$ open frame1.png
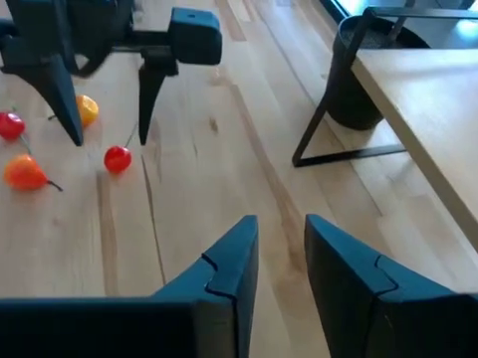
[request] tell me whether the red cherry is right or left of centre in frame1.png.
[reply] Left.
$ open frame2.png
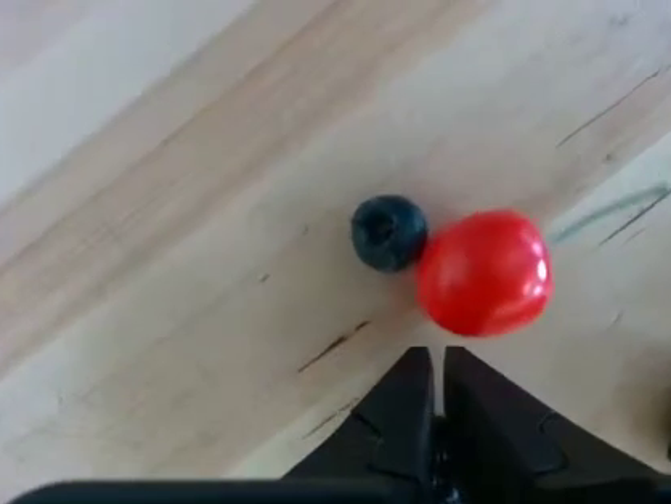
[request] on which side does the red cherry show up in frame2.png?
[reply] Right.
